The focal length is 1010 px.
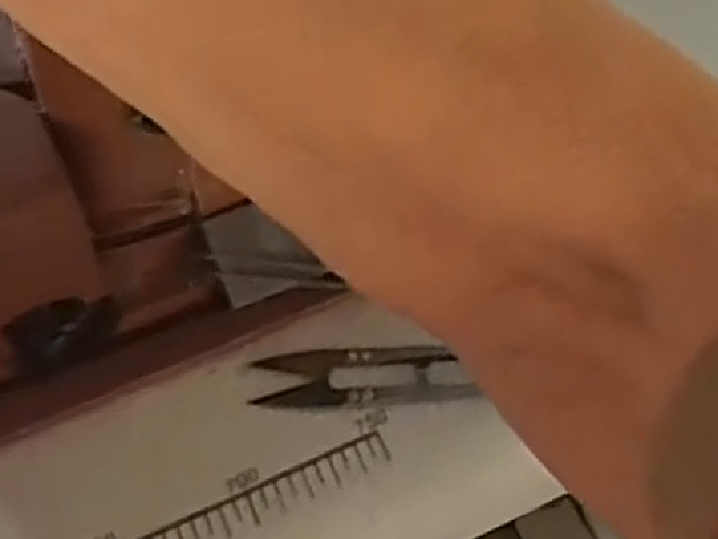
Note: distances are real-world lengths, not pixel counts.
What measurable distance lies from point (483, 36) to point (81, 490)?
10.17 inches

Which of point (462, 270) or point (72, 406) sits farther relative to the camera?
point (72, 406)

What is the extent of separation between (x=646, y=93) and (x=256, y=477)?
236mm

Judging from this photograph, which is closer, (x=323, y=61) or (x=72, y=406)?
(x=323, y=61)

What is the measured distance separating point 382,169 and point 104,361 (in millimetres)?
234

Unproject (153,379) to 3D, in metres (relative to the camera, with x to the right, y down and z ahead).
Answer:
(-0.076, 0.039, 0.381)

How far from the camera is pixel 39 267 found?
35.9cm

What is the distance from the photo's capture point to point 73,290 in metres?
0.367

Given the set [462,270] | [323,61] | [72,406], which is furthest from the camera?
[72,406]

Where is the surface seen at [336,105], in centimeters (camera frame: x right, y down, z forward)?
(-0.4, -2.7, 16.5)

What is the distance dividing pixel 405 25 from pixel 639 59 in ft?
0.140

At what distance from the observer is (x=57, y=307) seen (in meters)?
0.366

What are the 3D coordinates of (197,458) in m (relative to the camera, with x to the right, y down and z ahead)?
(-0.058, 0.066, 0.368)

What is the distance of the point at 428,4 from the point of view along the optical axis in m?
0.155

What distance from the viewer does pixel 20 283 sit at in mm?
358

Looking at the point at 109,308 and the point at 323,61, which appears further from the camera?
the point at 109,308

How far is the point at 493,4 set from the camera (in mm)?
160

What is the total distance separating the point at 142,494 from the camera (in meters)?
0.362

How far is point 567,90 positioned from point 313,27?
4.2 cm

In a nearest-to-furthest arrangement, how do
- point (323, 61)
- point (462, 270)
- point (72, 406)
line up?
point (323, 61) → point (462, 270) → point (72, 406)

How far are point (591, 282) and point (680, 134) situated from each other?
2.9 centimetres

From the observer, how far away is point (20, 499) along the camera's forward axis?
355 millimetres

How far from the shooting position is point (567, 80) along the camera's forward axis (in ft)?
0.538
